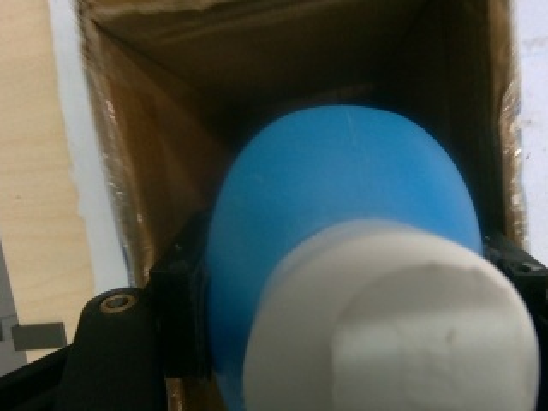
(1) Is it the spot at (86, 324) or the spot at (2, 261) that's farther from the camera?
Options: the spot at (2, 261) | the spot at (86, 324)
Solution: the spot at (2, 261)
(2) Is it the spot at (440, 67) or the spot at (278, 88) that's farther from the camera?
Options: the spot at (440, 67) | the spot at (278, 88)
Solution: the spot at (278, 88)
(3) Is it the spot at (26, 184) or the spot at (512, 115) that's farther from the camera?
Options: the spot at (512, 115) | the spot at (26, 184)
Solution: the spot at (26, 184)
